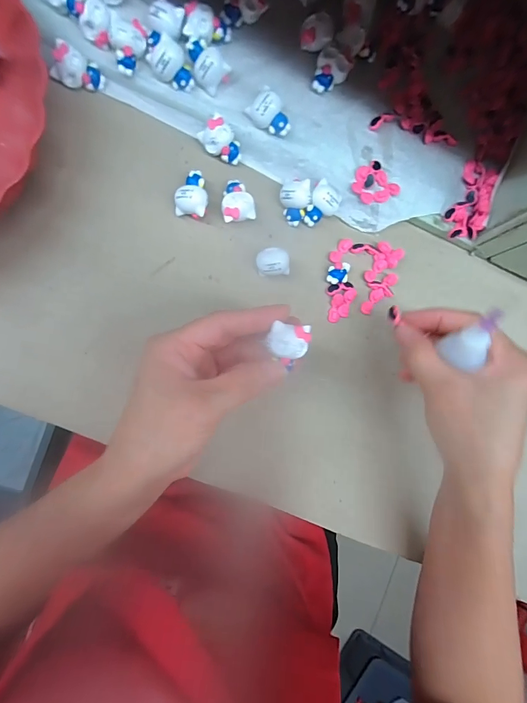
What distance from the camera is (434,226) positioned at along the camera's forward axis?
32.2cm

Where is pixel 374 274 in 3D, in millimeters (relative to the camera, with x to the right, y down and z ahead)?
(96, -67, 324)

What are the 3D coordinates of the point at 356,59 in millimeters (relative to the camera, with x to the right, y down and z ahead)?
(75, -237, 303)

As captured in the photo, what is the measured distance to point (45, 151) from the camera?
0.290m

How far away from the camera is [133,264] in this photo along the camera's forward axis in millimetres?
294

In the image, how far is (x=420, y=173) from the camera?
1.027 ft

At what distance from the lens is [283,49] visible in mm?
300

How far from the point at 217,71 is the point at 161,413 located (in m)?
0.258

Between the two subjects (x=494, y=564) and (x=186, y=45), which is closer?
(x=494, y=564)

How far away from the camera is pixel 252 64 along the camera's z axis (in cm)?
29.8

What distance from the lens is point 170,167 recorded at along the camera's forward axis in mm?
303

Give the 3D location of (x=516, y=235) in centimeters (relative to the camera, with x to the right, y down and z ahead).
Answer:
(19.7, -9.0, 29.0)

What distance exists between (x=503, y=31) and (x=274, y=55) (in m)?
0.206

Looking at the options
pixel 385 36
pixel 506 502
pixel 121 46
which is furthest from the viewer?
pixel 385 36

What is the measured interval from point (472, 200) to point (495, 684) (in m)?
0.355

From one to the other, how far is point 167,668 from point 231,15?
0.428m

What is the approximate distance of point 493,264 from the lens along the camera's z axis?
340 mm

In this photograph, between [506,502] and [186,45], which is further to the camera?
[186,45]

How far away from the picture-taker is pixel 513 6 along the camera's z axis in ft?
1.079

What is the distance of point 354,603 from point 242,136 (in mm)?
591

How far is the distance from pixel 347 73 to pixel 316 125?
4.3 cm

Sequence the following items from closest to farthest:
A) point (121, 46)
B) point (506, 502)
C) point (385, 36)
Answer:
1. point (506, 502)
2. point (121, 46)
3. point (385, 36)
